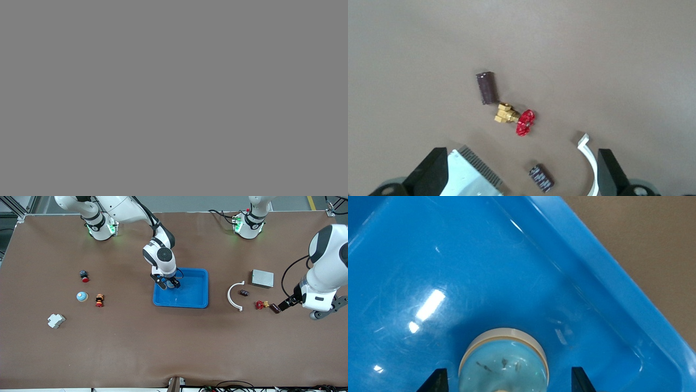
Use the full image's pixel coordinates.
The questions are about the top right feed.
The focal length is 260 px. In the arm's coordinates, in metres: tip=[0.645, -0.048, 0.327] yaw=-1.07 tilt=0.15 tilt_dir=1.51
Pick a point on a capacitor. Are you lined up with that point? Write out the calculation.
Capacitor: pixel (486, 87)
Where the gripper would land: (556, 96)
Gap right in the image: about -0.133 m
Gap up in the image: about 0.020 m
Image right, in the arm's axes = (cos(yaw), sin(yaw)) = (cos(-1.07), sin(-1.07)) = (0.480, -0.877)
Image up, in the arm's axes = (-sin(yaw), cos(yaw)) = (0.877, 0.480)
Move = gap right * image right + gap up * image up = -0.133 * (0.480, -0.877) + 0.020 * (0.877, 0.480) = (-0.046, 0.126) m
Goal = tip + move = (0.645, -0.048) + (-0.046, 0.126) = (0.599, 0.078) m
Distance to move = sqrt((-0.046)^2 + 0.126^2) = 0.134 m
Lined up (within 0.02 m)? 0.134 >= 0.02, so no
